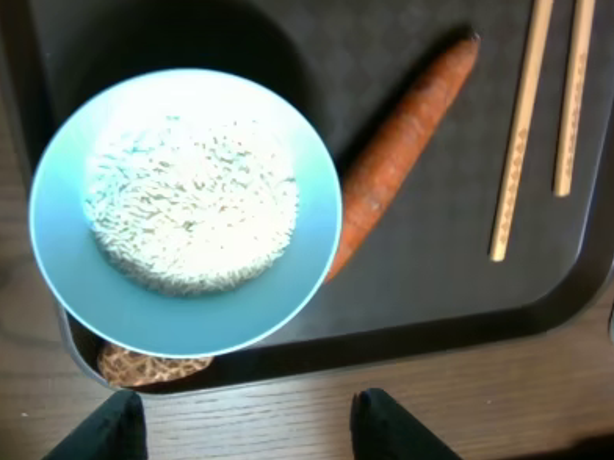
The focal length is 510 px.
The z-distance from the camera to point [523, 299] is 12.4 inches.
The z-distance from the camera to point [298, 371] is 10.9 inches.
The z-distance from the camera to point [304, 457] is 12.9 inches.
The z-distance from the camera to point [545, 207] is 11.5 inches.
The z-distance from the camera to point [392, 416] is 3.2 inches.
The z-distance from the camera to point [19, 431] is 10.3 inches.
The scene depth at point [464, 443] is 14.0 inches.
The actual distance between point [523, 299] and point [545, 207] is close to 2.3 inches.
